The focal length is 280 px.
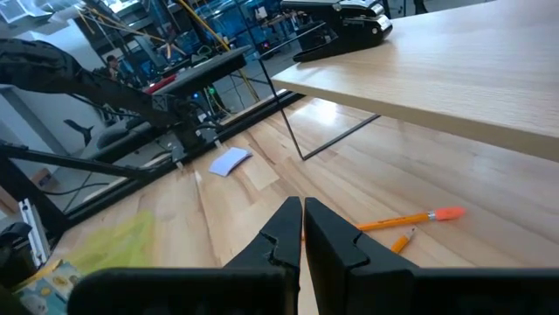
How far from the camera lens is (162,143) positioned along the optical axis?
1052 millimetres

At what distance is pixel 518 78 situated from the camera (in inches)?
5.72

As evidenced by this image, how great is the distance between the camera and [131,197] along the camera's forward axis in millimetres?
670

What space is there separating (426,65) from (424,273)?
0.218 m

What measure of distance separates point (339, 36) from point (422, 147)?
0.590 ft

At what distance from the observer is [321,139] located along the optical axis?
0.512 meters

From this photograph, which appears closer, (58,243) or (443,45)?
(443,45)

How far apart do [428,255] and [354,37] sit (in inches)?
9.61

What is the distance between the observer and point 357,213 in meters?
0.322

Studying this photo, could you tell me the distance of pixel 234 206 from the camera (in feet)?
1.457

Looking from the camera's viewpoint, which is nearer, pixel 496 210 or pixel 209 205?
pixel 496 210

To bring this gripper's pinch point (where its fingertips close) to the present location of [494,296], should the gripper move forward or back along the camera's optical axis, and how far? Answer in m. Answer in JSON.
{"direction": "back", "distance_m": 0.072}

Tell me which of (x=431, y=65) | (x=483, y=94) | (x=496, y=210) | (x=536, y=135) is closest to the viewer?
(x=536, y=135)

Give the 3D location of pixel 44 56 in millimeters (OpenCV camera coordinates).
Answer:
(-347, -155, 419)

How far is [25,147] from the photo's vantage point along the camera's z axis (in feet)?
2.073

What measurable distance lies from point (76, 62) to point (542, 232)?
0.629m

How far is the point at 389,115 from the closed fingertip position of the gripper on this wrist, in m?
0.116

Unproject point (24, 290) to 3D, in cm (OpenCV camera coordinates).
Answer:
(-30.3, 15.5, 33.8)

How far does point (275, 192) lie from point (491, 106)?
0.323 m

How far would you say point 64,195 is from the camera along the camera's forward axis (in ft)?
2.418

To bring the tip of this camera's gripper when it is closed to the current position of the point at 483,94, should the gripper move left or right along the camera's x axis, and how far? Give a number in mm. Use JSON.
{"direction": "right", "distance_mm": 96}

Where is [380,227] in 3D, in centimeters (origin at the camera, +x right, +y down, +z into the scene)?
(10.5, 6.8, 29.1)

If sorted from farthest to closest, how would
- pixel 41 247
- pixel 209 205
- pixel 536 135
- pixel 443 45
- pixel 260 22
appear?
pixel 260 22 > pixel 41 247 > pixel 209 205 > pixel 443 45 > pixel 536 135

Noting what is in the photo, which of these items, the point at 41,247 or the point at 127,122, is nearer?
the point at 41,247

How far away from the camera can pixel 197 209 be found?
48.5 centimetres

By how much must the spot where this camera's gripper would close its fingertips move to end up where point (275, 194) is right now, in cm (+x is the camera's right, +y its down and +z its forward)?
(-1.4, 3.2, 31.6)

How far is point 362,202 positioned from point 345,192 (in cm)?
3.4
